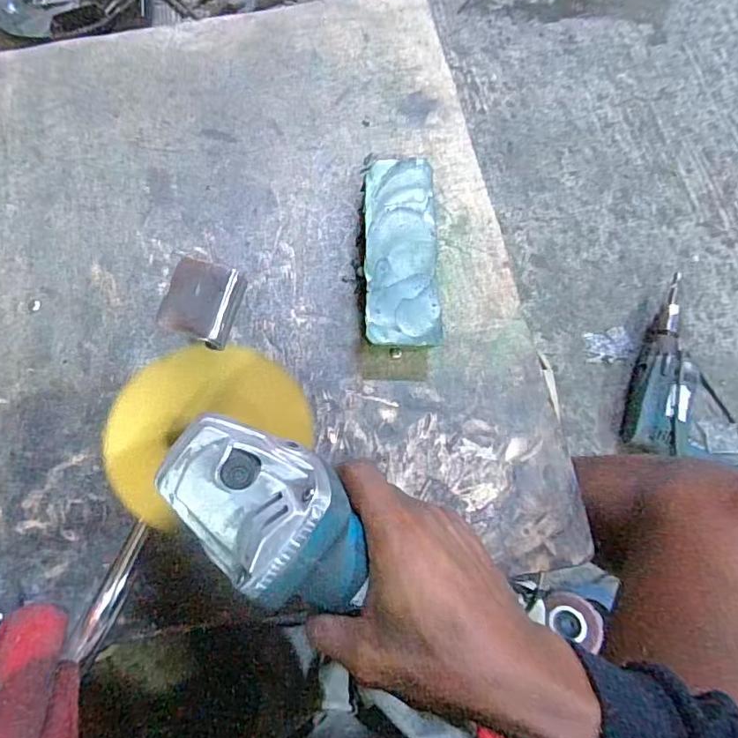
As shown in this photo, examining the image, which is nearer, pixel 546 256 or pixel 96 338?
pixel 96 338

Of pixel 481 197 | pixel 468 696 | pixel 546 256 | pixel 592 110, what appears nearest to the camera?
pixel 468 696

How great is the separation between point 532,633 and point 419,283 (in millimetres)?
267

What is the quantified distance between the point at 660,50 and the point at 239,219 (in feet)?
3.90

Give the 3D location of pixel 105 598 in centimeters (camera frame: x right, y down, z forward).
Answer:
(-18.2, 15.7, 32.9)

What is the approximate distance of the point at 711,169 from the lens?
1.07 meters

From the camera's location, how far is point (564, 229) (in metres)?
1.00

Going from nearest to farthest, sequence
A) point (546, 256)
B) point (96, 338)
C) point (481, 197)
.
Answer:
point (96, 338)
point (481, 197)
point (546, 256)

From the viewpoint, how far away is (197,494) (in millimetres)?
242

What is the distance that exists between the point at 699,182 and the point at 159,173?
1062mm

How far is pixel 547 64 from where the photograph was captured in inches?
44.26

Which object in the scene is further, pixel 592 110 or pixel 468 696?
pixel 592 110

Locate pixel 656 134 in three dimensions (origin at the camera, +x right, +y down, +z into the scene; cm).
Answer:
(58.7, -49.0, 108.9)

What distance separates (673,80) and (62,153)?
1246 millimetres

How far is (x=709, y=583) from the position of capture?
0.35 meters

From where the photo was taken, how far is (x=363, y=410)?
432mm

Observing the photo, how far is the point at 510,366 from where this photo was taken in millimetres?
455

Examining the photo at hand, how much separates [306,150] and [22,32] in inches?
41.11

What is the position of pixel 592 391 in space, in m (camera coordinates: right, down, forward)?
(0.386, 0.038, 0.930)

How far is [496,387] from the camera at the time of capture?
1.473 feet

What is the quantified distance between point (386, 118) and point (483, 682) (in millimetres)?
481

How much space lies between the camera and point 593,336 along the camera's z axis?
3.098 feet
